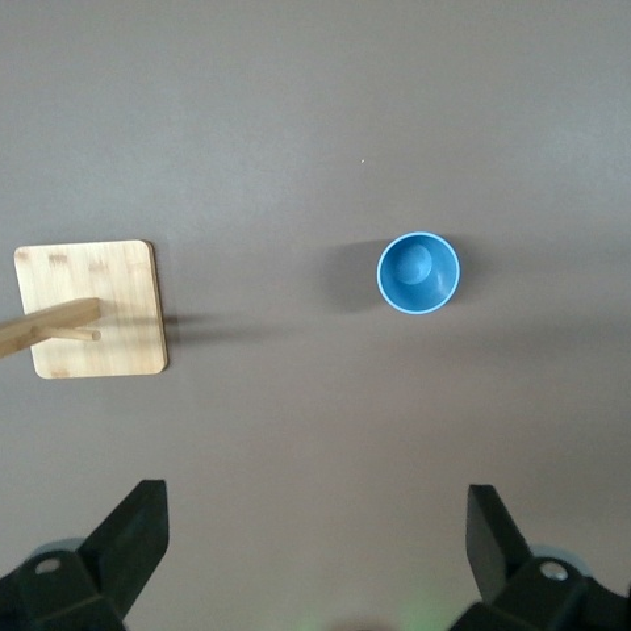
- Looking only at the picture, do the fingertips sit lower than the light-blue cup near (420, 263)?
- Yes
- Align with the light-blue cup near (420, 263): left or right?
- Right
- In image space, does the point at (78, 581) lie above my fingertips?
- No
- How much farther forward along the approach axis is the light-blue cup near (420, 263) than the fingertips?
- ~429 millimetres
